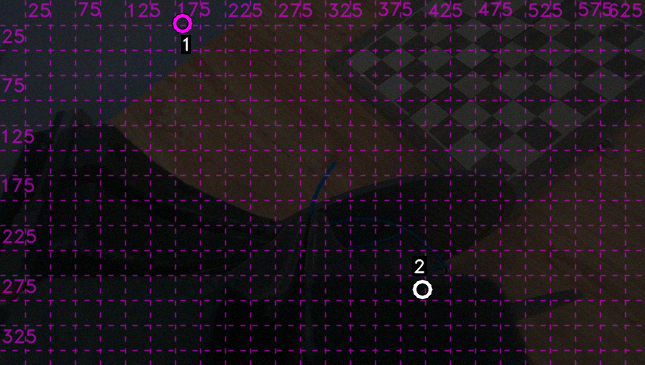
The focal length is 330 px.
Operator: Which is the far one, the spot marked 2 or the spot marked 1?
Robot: The spot marked 1
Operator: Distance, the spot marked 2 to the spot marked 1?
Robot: 602 millimetres
